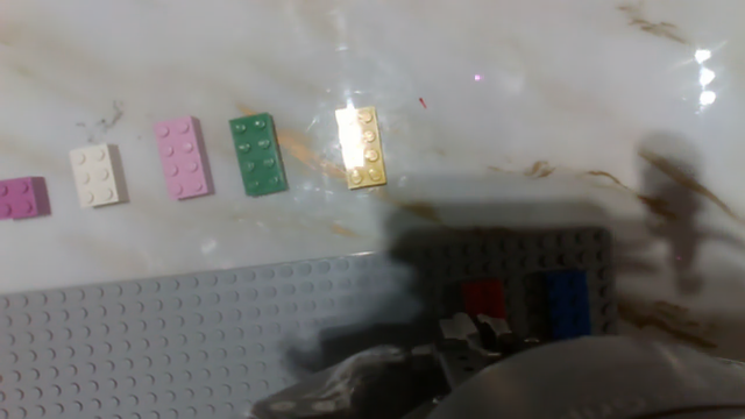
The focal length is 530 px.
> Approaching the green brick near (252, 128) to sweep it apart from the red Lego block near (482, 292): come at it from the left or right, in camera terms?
Right
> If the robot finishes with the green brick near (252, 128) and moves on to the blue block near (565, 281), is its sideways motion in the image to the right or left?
Right
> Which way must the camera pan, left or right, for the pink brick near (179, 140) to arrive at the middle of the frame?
Left
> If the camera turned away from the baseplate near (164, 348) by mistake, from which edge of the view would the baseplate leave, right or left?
Left
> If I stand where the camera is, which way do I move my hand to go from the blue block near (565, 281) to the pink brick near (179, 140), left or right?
Left
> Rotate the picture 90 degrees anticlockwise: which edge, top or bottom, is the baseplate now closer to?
Bottom
